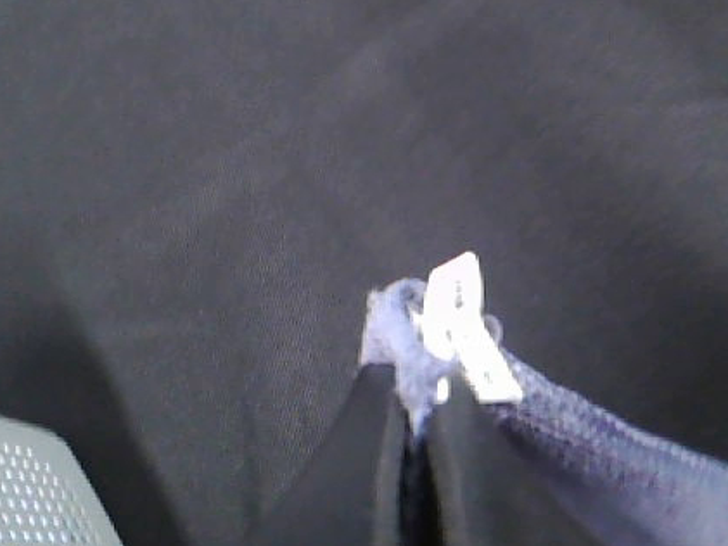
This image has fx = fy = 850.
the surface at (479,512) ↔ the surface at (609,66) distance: 16.4 inches
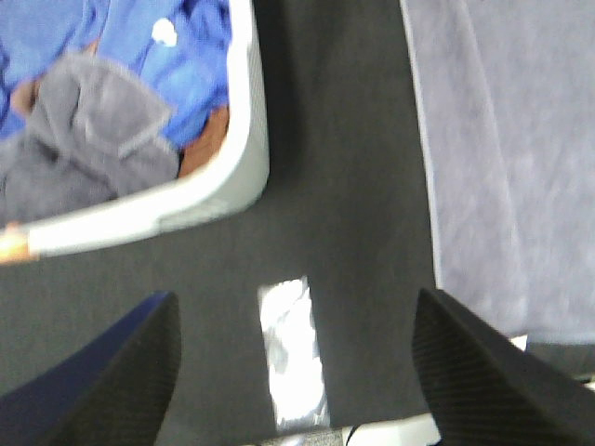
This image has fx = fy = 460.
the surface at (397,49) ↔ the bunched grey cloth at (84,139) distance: 10.8 inches
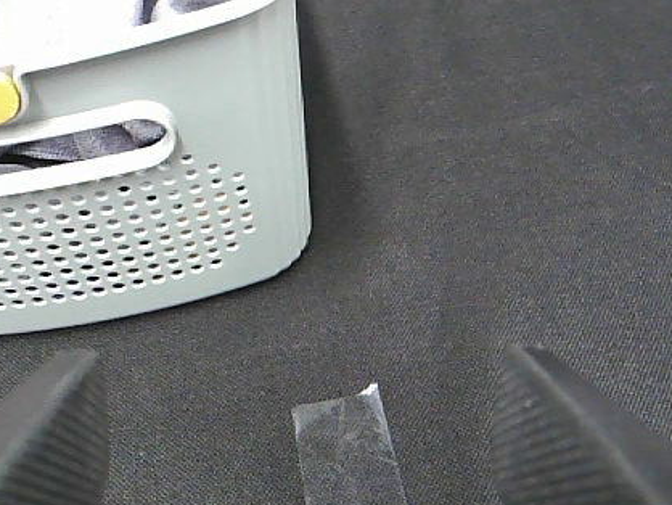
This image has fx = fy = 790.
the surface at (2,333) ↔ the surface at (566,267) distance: 11.9 inches
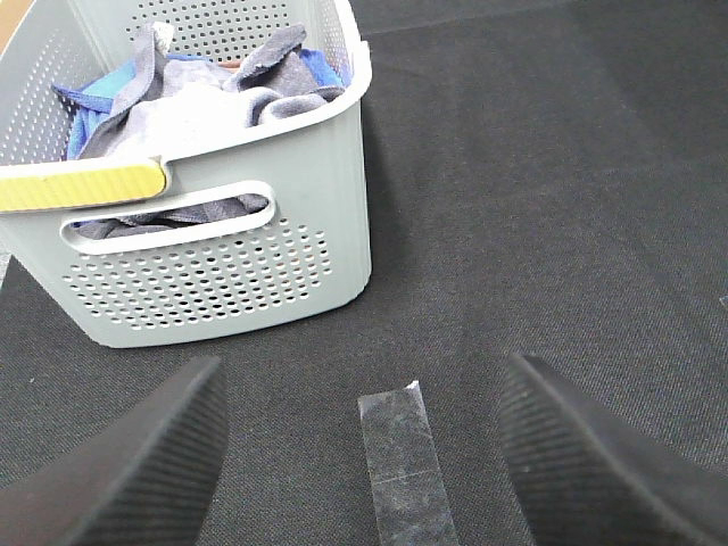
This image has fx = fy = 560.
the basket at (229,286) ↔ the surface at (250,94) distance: 6.1 inches
